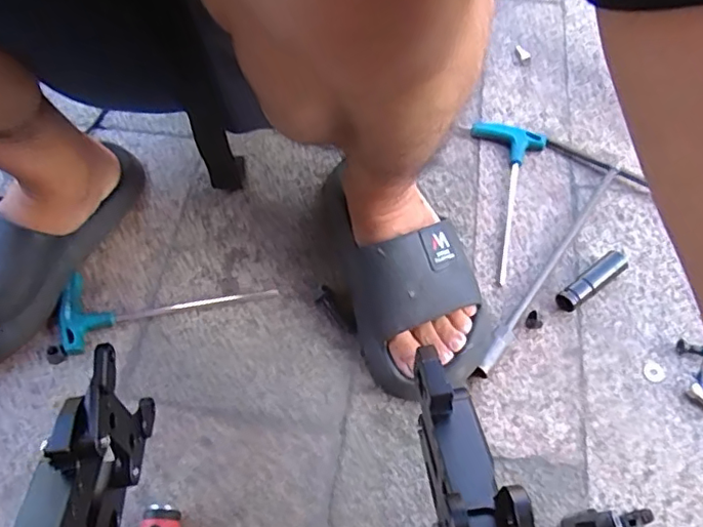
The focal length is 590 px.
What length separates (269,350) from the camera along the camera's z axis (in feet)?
1.757

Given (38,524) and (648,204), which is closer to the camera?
(38,524)

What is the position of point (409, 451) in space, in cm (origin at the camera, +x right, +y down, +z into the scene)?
(4.8, 15.5, 48.7)

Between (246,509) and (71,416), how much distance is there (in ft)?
0.572

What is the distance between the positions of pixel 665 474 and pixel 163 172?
555 mm

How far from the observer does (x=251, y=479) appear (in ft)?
1.580

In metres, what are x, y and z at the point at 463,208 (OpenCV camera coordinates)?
(0.115, -0.056, 0.607)

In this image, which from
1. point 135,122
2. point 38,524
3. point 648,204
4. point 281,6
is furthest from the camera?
point 135,122

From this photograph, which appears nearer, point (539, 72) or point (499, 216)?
point (499, 216)

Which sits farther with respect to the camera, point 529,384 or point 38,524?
point 529,384

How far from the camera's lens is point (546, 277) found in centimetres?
56.2

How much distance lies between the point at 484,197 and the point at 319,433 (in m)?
0.293

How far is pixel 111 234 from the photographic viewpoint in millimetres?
594

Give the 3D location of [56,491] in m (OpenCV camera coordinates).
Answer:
(-0.172, 0.133, 0.346)

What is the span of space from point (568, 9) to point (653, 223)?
321mm

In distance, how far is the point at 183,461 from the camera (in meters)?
0.484

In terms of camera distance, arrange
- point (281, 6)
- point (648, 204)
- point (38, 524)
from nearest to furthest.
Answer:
point (281, 6)
point (38, 524)
point (648, 204)

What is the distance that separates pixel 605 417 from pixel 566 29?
1.607 ft

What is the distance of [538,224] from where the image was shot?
1.949ft

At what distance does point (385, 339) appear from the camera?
0.501 m

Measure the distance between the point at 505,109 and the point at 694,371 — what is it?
0.334 m

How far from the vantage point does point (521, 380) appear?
0.518 meters

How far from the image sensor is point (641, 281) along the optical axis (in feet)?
1.840
